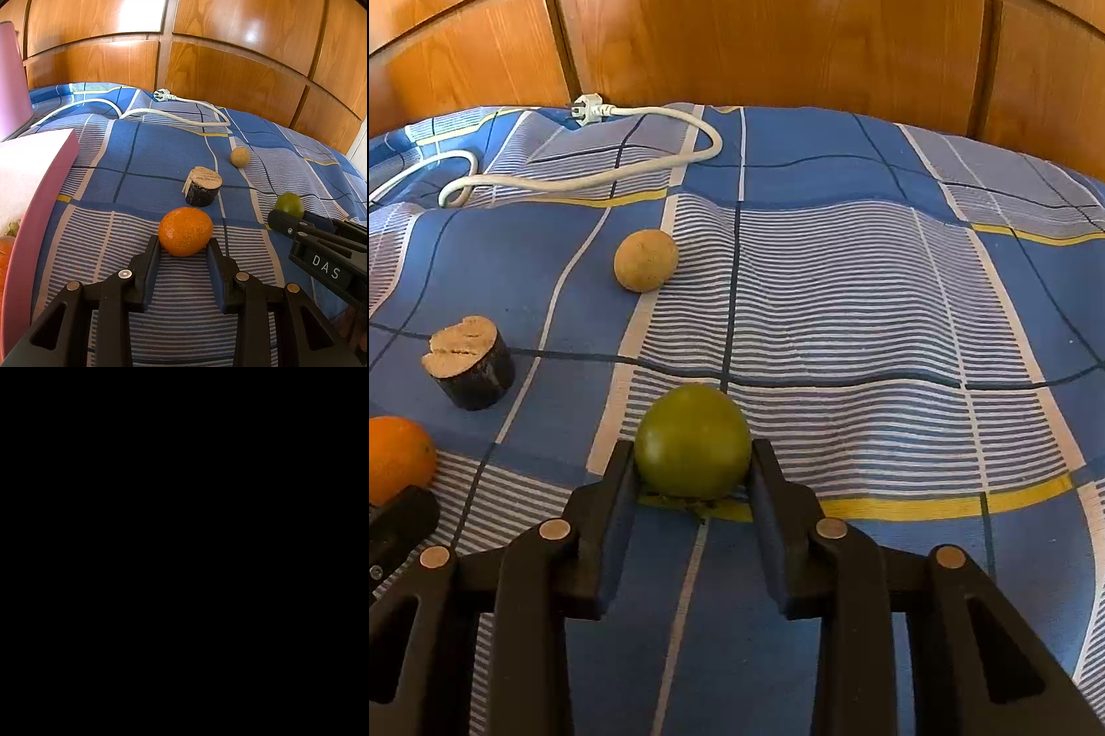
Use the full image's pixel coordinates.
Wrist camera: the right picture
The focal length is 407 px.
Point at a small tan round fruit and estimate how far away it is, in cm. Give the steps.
Position in the image: (644, 261)
Edge pixels: (620, 286), (670, 235)
Size in pixels = sqrt((670 - 620)^2 + (286 - 235)^2) = 71 px
True size ≈ 3.0 cm
Distance from the camera = focal length * true size / size in pixels = 407 * 3.0 / 71 = 17.2 cm
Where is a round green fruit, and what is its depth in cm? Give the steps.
Position in the image: (692, 439)
Edge pixels: (692, 382), (692, 501)
Size in pixels = 501 - 382 = 119 px
True size ≈ 3.2 cm
Distance from the camera = focal length * true size / size in pixels = 407 * 3.2 / 119 = 10.9 cm
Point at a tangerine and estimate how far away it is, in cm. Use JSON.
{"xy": [389, 468], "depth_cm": 10.6}
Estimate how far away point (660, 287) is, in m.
0.172
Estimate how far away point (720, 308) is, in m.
0.161
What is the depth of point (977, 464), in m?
0.106
